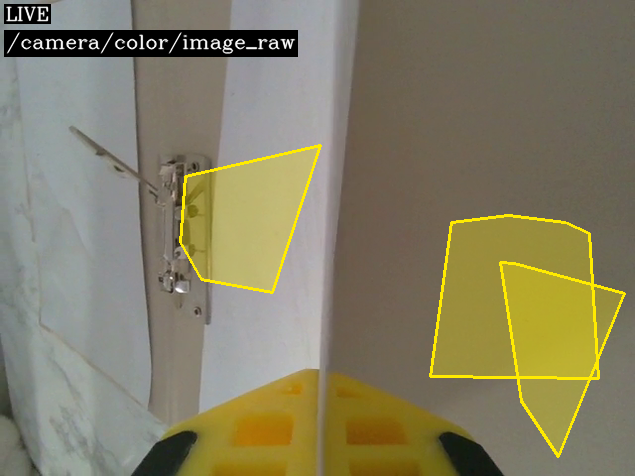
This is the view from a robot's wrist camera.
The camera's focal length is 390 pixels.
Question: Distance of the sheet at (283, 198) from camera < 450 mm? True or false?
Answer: True.

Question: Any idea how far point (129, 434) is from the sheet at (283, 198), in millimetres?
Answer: About 287 mm.

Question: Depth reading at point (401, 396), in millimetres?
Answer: Around 165 mm.

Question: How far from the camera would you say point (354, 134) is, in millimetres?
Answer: 158 mm from the camera.

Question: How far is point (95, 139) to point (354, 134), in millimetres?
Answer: The distance is about 227 mm.

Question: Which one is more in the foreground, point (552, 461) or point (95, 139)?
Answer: Point (552, 461), I think.

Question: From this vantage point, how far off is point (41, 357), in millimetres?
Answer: That's 459 mm.

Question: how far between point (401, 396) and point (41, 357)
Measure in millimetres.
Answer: Around 473 mm.

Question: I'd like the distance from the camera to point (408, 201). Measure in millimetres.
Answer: It's roughly 149 mm from the lens.

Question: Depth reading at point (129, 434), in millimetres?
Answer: It's roughly 340 mm from the lens.

